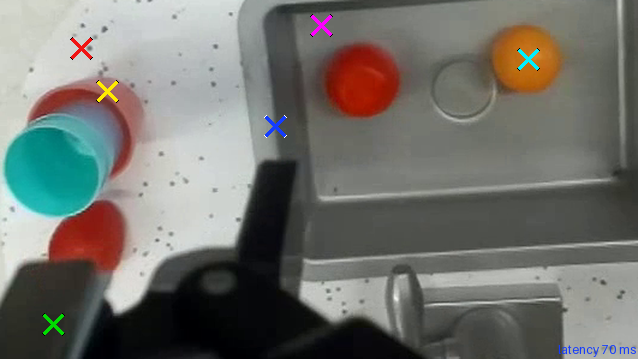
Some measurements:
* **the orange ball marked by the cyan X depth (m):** 0.517
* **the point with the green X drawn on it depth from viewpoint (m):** 0.106
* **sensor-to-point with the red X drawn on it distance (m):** 0.502
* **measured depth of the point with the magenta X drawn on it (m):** 0.544
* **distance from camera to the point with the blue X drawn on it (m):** 0.510
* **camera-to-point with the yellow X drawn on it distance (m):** 0.477
